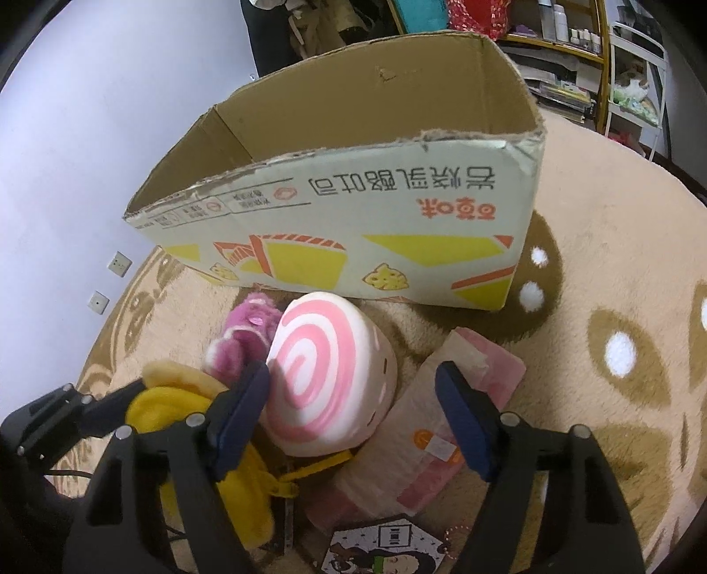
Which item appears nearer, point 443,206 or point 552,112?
point 443,206

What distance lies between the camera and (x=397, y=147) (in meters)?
0.062

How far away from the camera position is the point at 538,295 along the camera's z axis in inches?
5.34

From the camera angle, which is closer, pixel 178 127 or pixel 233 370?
pixel 233 370

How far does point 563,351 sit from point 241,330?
17.8 cm

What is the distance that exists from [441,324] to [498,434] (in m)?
0.088

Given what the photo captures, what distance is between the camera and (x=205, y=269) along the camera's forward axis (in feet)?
0.651

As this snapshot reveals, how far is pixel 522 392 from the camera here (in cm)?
11.7

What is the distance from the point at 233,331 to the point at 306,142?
18.5 cm

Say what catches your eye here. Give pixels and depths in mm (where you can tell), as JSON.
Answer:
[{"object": "open cardboard box", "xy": [354, 208], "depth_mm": 90}, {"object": "printed card", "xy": [385, 548]}]

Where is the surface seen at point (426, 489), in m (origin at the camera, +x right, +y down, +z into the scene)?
(0.036, 0.094, 0.103)

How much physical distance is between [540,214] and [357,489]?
0.211 m

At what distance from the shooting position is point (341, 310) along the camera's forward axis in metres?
0.121

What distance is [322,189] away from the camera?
8.4 centimetres

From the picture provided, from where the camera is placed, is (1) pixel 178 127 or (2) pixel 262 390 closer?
(2) pixel 262 390

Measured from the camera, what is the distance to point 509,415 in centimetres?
7.4

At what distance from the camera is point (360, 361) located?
10.8 centimetres

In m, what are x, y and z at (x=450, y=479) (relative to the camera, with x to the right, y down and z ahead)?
(0.048, 0.092, 0.105)
